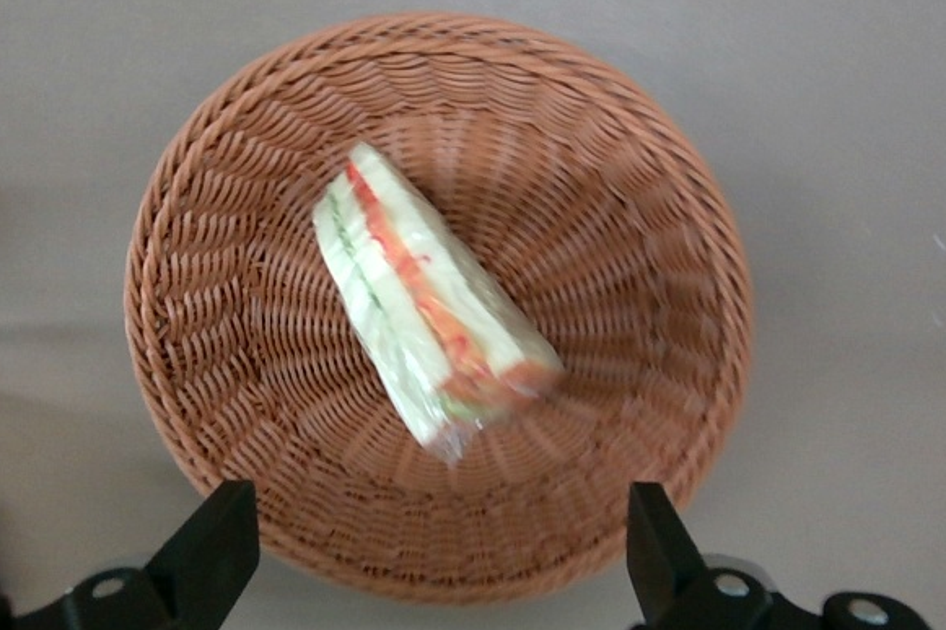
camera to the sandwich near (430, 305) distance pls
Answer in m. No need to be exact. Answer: Roughly 0.24 meters.
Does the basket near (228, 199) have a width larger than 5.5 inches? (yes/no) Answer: Yes.
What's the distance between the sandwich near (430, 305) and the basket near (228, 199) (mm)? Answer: Roughly 130 millimeters.
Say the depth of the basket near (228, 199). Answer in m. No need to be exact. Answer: Roughly 0.30 meters.
